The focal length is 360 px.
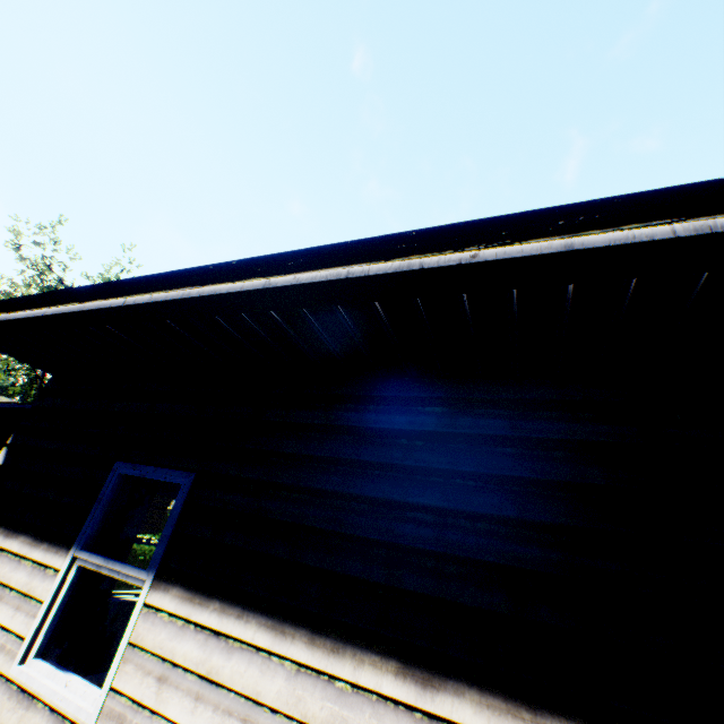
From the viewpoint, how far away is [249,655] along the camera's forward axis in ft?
7.16

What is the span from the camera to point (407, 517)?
2.25 meters

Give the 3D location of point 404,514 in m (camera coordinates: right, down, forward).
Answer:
(0.27, 0.95, 2.27)

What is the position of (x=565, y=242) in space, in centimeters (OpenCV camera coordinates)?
(77, -45, 136)

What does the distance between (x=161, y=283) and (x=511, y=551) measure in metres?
2.56

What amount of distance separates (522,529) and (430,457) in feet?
2.14

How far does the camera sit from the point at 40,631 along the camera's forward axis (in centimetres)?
284

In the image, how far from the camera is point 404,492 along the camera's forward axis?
7.65 feet

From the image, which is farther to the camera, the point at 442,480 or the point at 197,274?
the point at 442,480

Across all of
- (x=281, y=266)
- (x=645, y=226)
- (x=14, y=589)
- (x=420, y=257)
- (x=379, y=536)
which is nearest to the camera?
(x=645, y=226)

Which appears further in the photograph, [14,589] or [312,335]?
[14,589]

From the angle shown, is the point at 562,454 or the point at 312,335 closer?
the point at 562,454

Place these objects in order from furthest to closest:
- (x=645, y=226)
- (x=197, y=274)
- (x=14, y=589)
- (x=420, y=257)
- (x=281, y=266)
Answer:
(x=14, y=589) > (x=197, y=274) > (x=281, y=266) > (x=420, y=257) > (x=645, y=226)

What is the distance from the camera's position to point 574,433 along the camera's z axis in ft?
7.04

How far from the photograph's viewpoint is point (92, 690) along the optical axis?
8.20 ft

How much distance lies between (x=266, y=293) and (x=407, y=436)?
1340mm

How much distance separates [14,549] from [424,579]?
386 cm

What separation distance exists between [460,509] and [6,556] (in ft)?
13.7

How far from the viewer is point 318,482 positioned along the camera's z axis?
259cm

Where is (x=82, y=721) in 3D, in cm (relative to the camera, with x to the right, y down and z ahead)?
(-182, 233, 235)

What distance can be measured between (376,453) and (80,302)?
239 centimetres

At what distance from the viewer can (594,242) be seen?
132 centimetres

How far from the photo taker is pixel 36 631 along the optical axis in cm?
282
